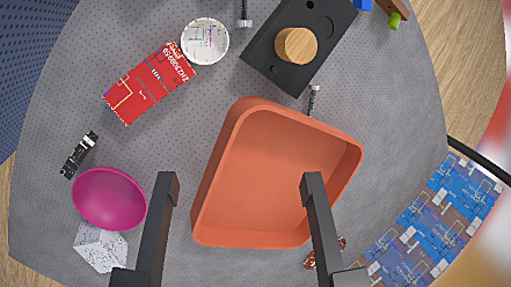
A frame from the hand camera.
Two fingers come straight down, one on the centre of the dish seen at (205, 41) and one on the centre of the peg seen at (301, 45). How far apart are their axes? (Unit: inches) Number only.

5

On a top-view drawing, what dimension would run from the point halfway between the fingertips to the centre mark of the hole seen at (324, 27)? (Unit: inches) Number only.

8

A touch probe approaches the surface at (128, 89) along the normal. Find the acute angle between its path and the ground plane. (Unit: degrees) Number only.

90

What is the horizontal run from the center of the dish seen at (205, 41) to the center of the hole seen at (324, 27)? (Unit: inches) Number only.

7

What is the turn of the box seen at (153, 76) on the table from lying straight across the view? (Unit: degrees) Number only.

29

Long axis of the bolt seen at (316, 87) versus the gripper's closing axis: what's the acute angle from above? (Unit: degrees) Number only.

88

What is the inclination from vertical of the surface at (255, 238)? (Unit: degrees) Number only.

0

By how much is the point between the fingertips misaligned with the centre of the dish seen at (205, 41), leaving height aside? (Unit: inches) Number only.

3

